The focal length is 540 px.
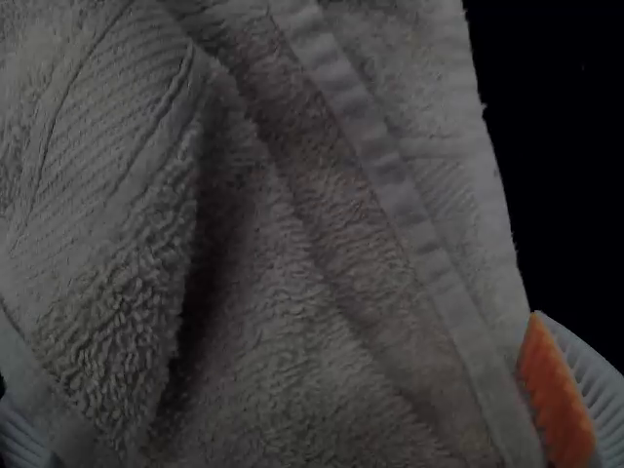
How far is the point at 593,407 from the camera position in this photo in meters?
0.10

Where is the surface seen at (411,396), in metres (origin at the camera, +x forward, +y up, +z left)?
(0.137, -0.041, -0.025)

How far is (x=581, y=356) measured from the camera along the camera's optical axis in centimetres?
11.8

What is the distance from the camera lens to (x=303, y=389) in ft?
0.44

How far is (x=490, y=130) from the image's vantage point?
159 mm

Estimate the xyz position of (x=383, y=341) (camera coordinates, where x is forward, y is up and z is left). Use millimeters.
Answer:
(139, -26, -17)

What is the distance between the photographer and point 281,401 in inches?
5.21

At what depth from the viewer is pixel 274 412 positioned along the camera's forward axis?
0.433ft

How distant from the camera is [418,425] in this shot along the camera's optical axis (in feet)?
0.45

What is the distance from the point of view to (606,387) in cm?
10.6

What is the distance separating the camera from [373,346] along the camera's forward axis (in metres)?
0.14
